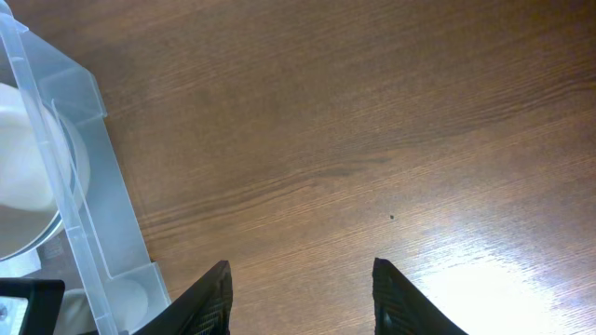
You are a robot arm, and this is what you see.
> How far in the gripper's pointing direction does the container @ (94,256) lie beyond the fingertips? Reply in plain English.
139 mm in the pointing direction.
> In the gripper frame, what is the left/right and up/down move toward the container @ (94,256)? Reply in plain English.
It's 182 mm left and 115 mm down in the gripper's frame.
